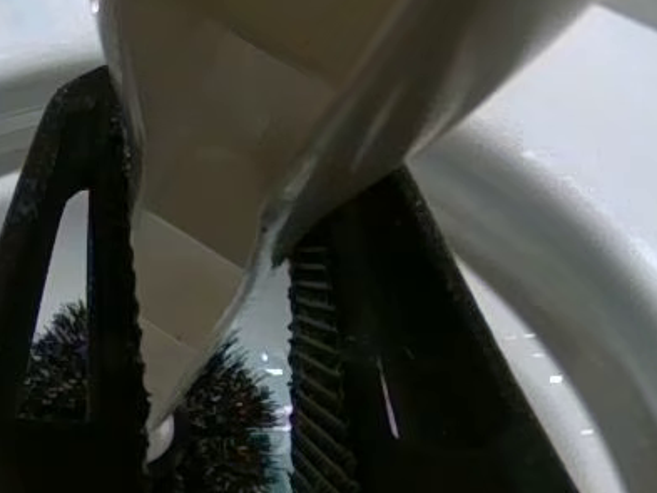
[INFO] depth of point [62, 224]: 10.5 cm.
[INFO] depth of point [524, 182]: 29.6 cm.
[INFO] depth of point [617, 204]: 29.2 cm.
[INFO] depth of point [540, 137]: 29.4 cm.
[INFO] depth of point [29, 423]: 7.9 cm.
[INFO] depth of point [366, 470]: 8.2 cm.
